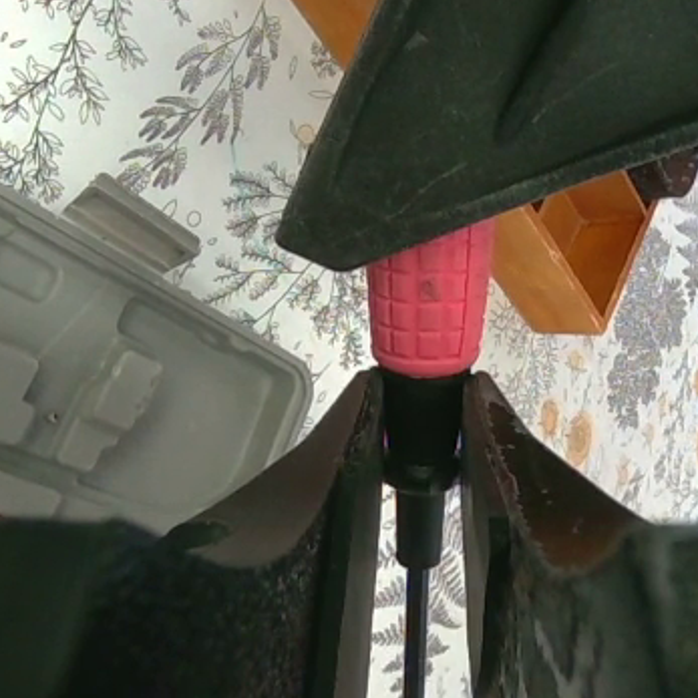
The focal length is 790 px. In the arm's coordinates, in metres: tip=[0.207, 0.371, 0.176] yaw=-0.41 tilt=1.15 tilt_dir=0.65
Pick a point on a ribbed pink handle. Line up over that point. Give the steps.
Ribbed pink handle: pixel (429, 292)
Where the gripper would land: (65, 366)
Offset right in the picture ≈ -0.015 m, after correcting for the viewing angle (in raw pixels, the point is right of the landing spot)
Offset up in the picture ≈ 0.017 m
Picture right, in the arm's axes = (cos(yaw), sin(yaw)) = (cos(-0.41), sin(-0.41)) = (0.917, -0.399)
Picture up, in the arm's axes = (-sin(yaw), cos(yaw)) = (0.399, 0.917)
Move = offset right × picture right + offset up × picture up = -0.015 × (0.917, -0.399) + 0.017 × (0.399, 0.917) = (-0.007, 0.022) m
Goal = tip + move = (0.207, 0.371) + (-0.007, 0.022) = (0.200, 0.393) m
Length of the move = √((-0.007)² + 0.022²) = 0.023 m
Lined up already (within 0.02 m)? 0.023 ≥ 0.02, so no
